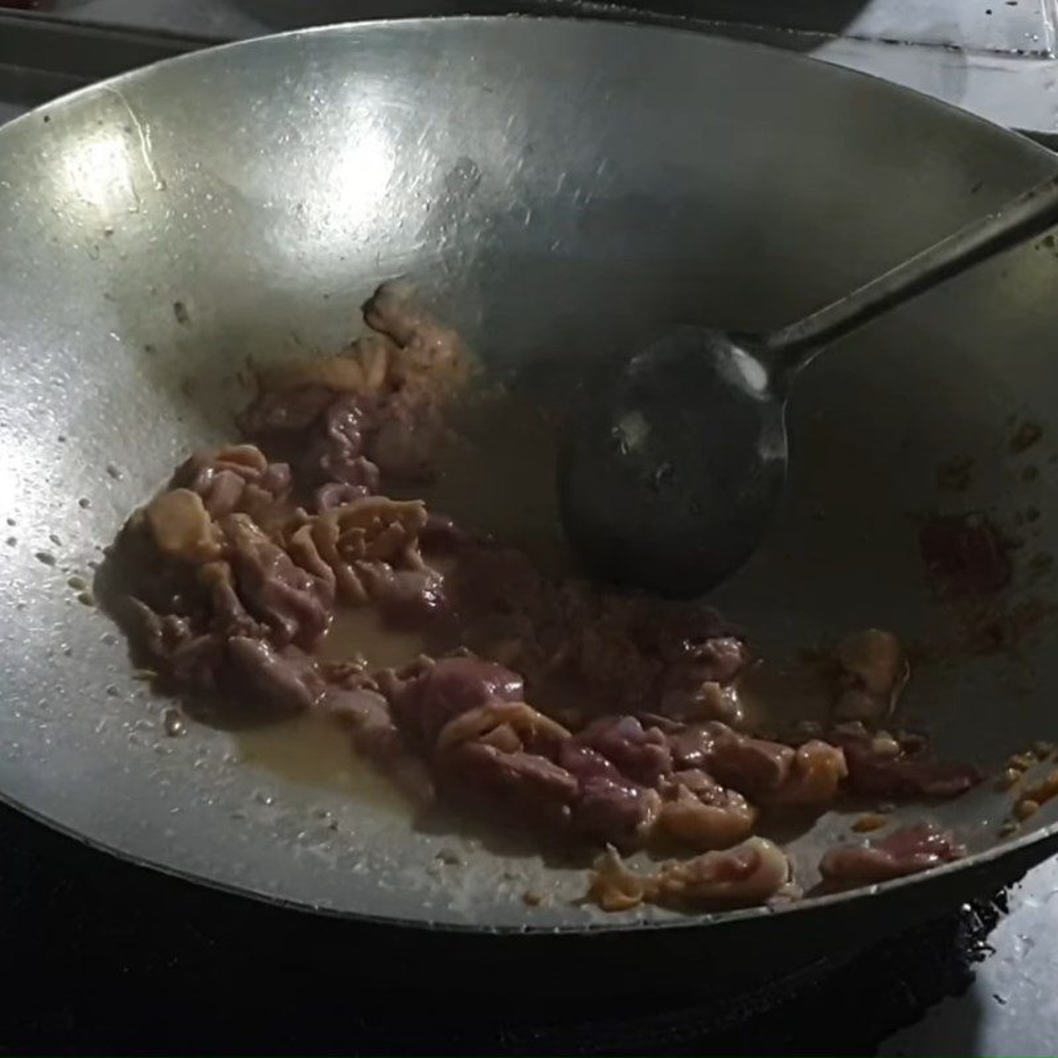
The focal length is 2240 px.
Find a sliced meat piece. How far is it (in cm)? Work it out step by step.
Position in the image: (694, 880)
Endpoints: (589, 890), (787, 869)
Apparent size = √((787 - 589)² + (890 - 869)²) = 199 px
Real size ≈ 7.5 cm
Depth = focal length · real size / apparent size = 2240 · 7.5 / 199 = 84.4 cm
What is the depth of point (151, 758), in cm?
88.7
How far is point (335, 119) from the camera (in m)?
1.072
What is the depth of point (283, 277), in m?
1.053
